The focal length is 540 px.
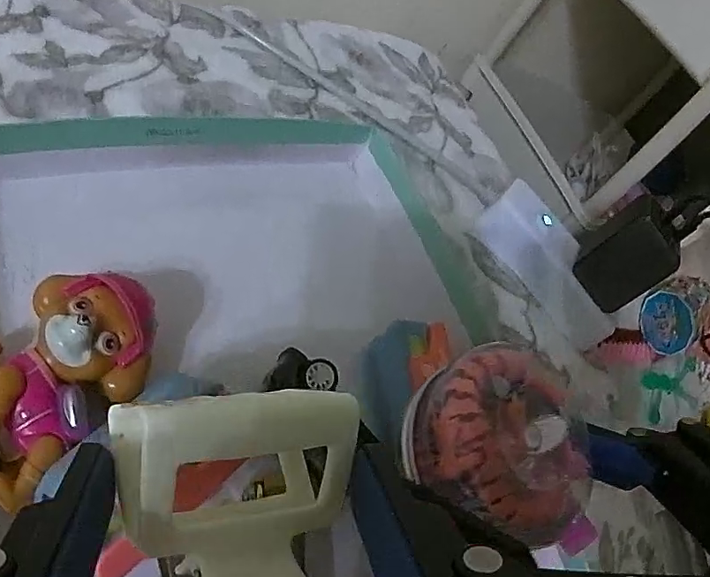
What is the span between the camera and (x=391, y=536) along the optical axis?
3.63 inches

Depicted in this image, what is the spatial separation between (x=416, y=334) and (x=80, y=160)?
0.165 metres

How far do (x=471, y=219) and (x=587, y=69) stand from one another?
16.62 inches

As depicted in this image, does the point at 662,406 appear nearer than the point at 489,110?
Yes

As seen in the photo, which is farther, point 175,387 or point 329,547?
point 329,547

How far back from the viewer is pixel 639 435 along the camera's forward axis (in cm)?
17.6

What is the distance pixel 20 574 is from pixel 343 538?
146 millimetres

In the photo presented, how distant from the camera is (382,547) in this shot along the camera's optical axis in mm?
95

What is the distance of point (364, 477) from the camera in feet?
0.369

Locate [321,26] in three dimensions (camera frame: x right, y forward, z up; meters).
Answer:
(-0.017, 0.402, 0.209)

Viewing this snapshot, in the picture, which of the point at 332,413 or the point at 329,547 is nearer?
the point at 332,413

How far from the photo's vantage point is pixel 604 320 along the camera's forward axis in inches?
13.10

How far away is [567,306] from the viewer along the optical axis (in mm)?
340

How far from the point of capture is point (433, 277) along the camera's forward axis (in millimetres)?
276

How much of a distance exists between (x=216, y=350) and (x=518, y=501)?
0.125 m

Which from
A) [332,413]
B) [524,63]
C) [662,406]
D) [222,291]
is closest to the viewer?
[332,413]

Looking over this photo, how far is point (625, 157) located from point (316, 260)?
59.7 cm

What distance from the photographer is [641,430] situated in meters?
0.180

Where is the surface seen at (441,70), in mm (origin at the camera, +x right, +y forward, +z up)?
(85, 463, 195)

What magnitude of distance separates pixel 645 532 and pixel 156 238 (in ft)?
1.128

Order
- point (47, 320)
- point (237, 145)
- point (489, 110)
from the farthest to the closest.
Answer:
point (489, 110)
point (237, 145)
point (47, 320)

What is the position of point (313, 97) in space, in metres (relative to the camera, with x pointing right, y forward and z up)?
(-0.023, 0.339, 0.124)

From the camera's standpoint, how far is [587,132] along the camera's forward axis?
0.723 meters
